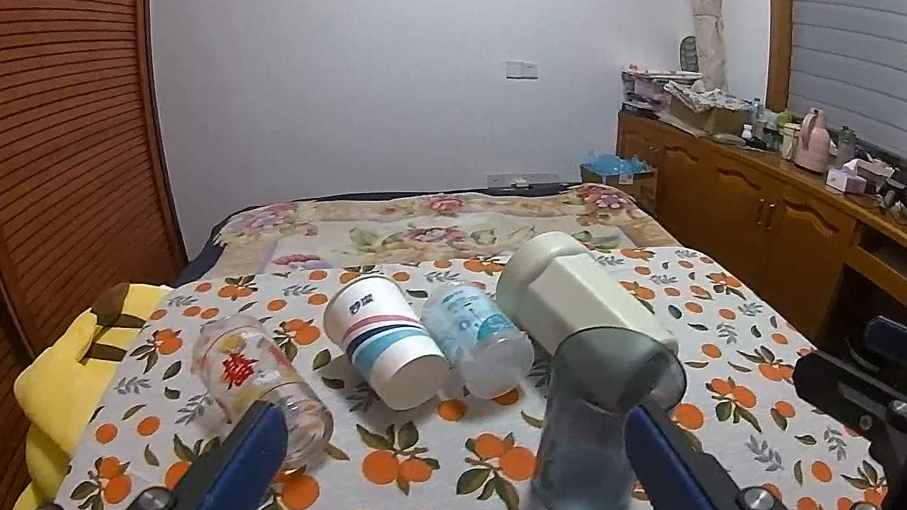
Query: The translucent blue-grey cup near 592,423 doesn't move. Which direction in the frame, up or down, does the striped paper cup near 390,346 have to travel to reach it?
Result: down
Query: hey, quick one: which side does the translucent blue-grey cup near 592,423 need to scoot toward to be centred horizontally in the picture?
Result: left
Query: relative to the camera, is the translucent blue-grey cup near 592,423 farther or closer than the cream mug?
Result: closer
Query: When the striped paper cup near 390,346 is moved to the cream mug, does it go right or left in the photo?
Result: right
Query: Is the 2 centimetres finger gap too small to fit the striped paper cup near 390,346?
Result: yep
